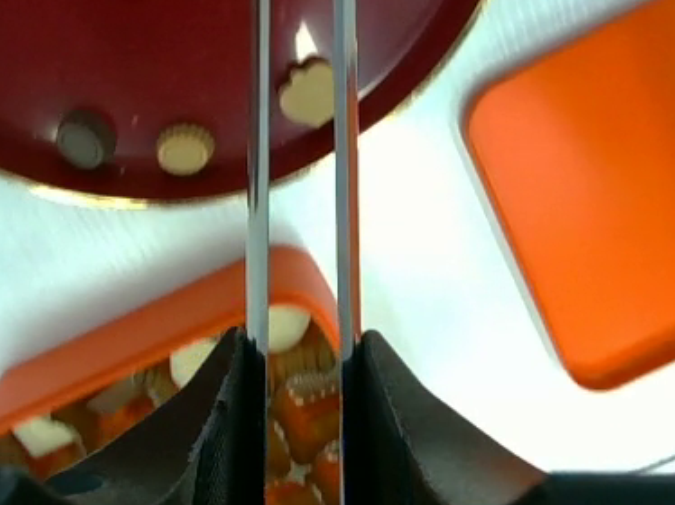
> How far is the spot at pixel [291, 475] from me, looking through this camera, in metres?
I'd say 0.335 m.
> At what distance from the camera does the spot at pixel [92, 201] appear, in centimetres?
Maybe 30.0 cm.
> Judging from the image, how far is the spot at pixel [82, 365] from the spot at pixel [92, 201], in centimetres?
Estimated: 7.7 cm.
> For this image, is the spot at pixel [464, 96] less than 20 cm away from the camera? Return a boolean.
false
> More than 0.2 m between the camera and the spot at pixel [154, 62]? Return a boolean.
true
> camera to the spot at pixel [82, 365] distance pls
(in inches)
Approximately 12.6 in.
